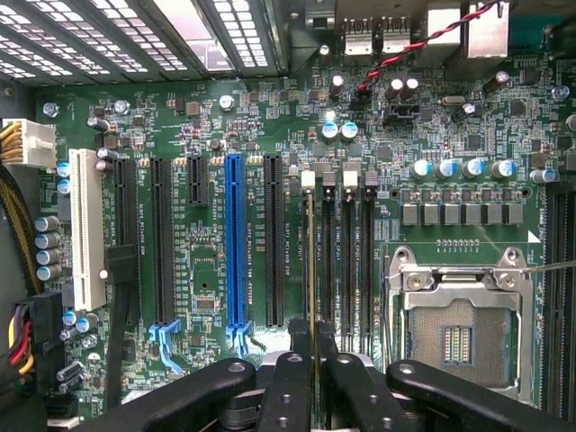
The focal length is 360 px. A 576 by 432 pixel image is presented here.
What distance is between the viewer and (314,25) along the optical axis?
0.539 ft

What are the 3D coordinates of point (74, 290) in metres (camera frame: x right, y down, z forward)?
(-0.121, 0.040, 0.199)

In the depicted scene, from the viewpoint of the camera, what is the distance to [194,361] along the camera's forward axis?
0.200 metres

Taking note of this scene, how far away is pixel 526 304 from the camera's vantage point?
0.182 m

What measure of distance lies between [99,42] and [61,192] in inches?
3.47

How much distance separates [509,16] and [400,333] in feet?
0.538

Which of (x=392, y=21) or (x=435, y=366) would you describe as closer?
(x=392, y=21)

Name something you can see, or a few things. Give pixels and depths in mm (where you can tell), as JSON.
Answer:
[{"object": "ram", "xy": [311, 261]}, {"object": "empty processor socket", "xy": [457, 328], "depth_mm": 186}]

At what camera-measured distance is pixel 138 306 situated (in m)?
0.200

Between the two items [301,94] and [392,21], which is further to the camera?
[301,94]

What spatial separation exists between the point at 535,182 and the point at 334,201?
0.104 m

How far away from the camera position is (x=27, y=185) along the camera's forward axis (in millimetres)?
195

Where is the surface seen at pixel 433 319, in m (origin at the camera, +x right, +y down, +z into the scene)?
(0.077, 0.052, 0.186)

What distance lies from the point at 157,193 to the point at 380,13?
144 mm

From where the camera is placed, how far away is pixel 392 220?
0.188m

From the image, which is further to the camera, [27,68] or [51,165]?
[51,165]

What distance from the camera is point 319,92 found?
0.189 m

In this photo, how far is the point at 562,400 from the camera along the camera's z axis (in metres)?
0.185
